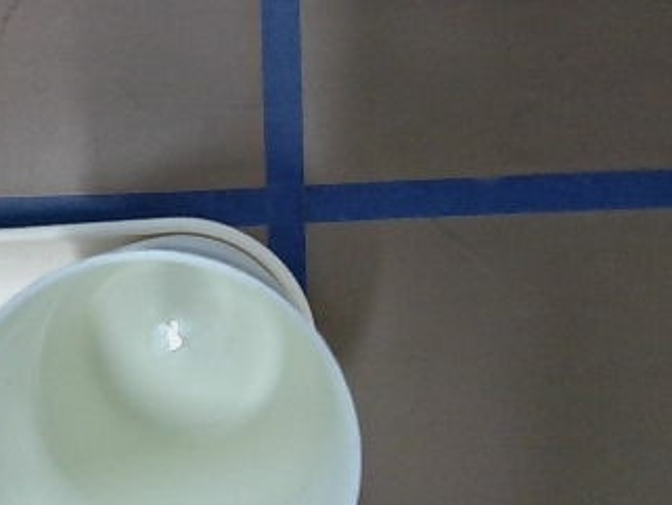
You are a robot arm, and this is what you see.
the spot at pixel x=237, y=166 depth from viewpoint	248 millimetres
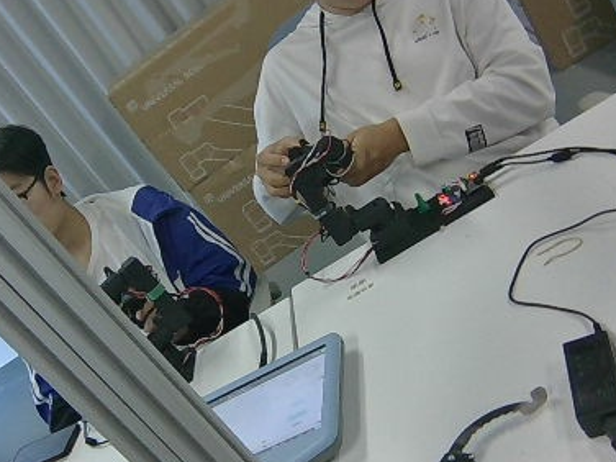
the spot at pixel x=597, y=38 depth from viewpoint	2950 millimetres
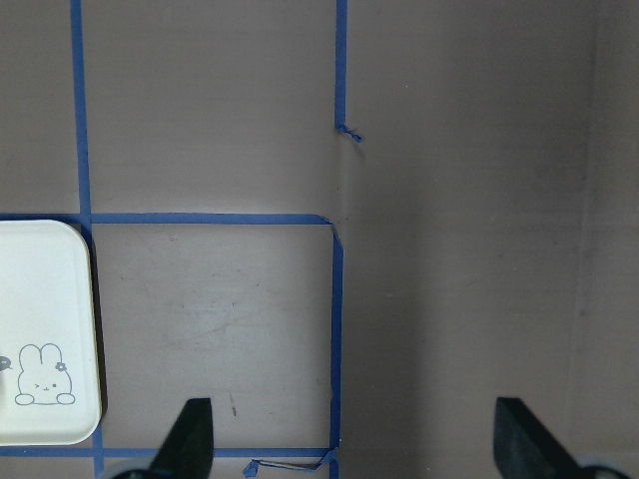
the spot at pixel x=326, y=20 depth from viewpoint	420 millimetres
